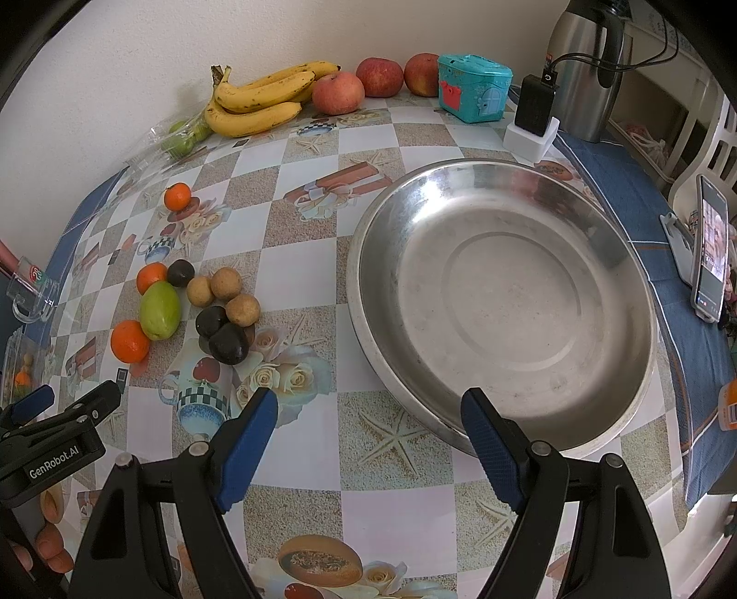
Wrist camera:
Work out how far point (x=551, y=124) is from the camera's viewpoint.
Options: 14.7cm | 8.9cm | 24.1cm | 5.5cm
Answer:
24.1cm
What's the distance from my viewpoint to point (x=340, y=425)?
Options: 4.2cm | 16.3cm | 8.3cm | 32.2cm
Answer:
16.3cm
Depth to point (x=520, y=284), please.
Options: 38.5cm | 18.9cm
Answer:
18.9cm
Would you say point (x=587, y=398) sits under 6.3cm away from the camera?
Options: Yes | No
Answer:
No
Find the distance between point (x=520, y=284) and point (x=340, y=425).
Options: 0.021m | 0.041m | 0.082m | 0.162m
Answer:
0.162m
